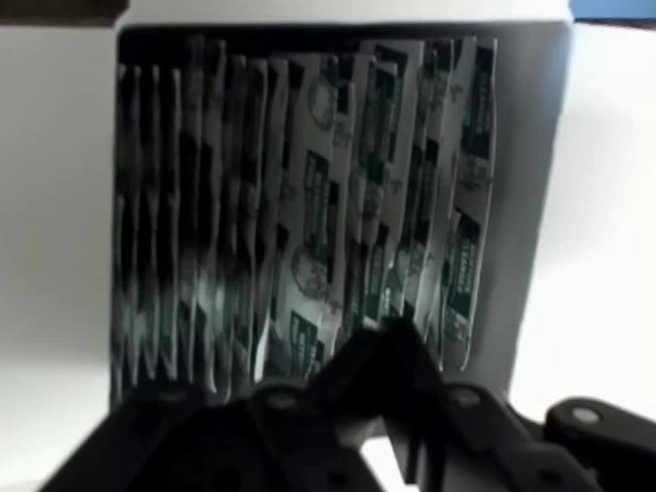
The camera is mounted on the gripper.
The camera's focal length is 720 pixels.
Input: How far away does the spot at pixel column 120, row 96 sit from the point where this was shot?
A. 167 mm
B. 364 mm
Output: A
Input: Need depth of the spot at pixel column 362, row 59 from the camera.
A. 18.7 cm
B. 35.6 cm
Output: A
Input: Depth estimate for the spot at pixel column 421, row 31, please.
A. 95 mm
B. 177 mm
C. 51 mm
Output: B
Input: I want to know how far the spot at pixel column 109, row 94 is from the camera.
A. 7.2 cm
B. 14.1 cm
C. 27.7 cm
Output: B
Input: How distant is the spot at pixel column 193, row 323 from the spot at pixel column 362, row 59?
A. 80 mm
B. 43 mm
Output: A
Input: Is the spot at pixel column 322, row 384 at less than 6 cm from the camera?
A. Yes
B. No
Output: B
